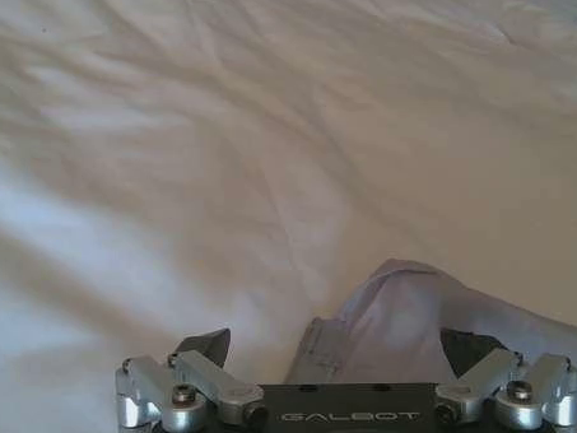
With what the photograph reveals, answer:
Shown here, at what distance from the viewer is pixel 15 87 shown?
323 mm

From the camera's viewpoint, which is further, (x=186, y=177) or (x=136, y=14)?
(x=136, y=14)

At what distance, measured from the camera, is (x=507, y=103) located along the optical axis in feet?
1.945

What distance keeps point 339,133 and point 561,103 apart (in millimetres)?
391

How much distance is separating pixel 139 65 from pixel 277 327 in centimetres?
24.6

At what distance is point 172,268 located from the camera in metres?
0.256

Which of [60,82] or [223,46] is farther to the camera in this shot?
[223,46]

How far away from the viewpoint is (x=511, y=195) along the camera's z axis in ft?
1.374

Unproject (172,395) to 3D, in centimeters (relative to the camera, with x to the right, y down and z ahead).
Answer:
(-3.0, 4.6, 12.8)

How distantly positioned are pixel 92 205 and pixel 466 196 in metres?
0.277

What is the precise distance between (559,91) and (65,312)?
2.219 feet

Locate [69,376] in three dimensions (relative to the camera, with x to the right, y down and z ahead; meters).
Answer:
(-0.087, 0.064, 0.201)

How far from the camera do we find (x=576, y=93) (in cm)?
68.1

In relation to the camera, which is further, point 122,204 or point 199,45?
point 199,45

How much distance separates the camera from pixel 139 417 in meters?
0.140

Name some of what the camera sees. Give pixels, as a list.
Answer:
- jacket (409, 301)

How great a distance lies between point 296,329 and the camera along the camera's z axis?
9.88 inches

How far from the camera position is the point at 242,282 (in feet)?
0.860
